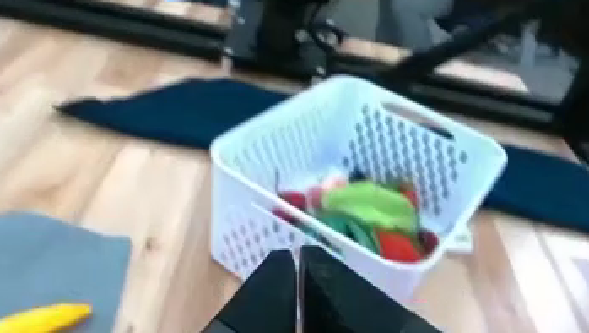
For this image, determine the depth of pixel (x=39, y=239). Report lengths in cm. 33.8
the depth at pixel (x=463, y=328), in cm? 38.1
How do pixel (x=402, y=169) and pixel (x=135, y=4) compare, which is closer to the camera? pixel (x=402, y=169)
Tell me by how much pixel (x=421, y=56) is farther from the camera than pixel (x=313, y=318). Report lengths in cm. 55.3
